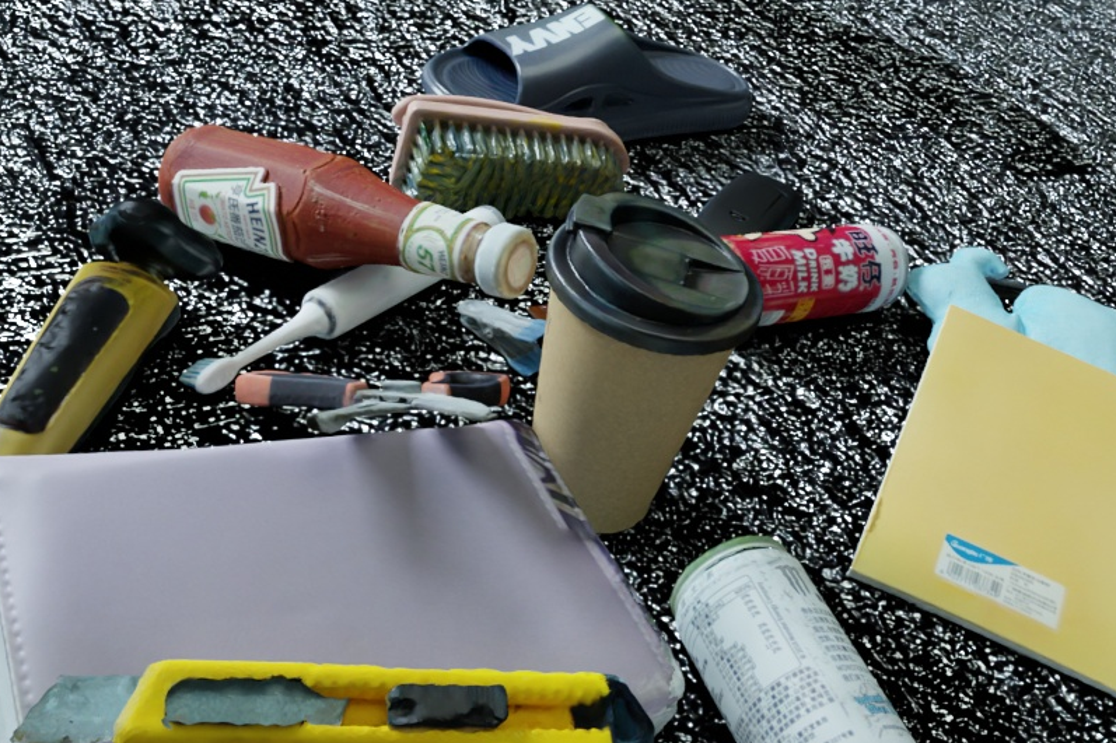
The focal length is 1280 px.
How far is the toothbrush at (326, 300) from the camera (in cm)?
65.1
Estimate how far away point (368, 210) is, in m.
0.603
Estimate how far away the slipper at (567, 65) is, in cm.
89.4
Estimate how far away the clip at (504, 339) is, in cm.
66.7
